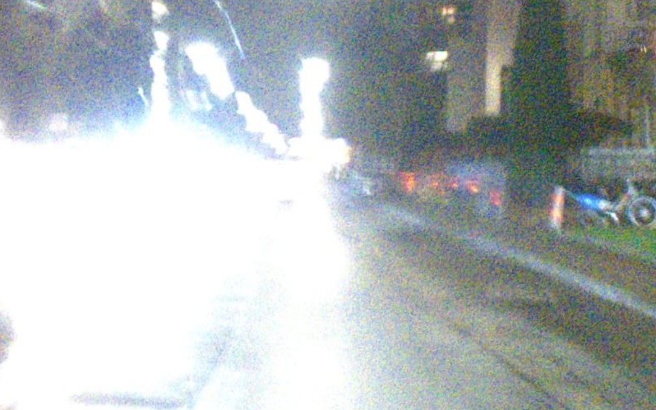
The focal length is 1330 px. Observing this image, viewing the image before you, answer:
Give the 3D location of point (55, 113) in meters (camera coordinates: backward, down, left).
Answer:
(-54.59, -3.63, 11.37)

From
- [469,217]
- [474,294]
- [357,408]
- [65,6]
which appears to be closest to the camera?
[357,408]

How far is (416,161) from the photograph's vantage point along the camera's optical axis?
2362 inches

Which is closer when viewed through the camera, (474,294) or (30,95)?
(474,294)

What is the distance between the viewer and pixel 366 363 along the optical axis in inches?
420

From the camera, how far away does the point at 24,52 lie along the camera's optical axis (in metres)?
46.3

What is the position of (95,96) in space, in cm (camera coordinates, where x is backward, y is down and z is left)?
(-7248, -572, 1283)

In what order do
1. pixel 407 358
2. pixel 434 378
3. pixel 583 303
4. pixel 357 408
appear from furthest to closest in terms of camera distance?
pixel 583 303 → pixel 407 358 → pixel 434 378 → pixel 357 408

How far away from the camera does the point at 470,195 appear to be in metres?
39.3

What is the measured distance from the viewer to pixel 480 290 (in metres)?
17.5

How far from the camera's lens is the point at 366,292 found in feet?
54.9

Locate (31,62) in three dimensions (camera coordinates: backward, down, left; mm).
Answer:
(-47198, -4924, 10709)

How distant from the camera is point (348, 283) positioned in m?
17.1

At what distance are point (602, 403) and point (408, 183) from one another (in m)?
50.5

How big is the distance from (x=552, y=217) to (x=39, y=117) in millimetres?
31296

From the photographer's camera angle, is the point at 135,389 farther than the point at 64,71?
No

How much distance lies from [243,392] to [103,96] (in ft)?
213

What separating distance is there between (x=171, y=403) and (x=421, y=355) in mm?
3397

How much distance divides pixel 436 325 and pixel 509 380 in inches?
124

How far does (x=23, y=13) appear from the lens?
46.4 m

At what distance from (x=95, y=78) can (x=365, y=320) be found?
6053 cm

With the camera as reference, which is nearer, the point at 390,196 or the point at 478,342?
the point at 478,342

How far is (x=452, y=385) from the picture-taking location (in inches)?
398
